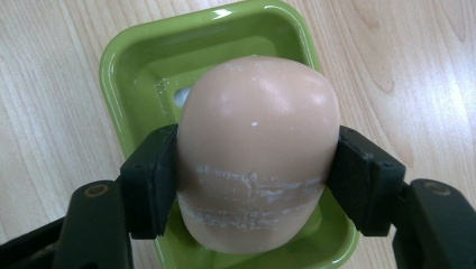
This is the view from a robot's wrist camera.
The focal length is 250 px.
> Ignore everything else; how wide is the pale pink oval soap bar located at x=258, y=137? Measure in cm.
~5 cm
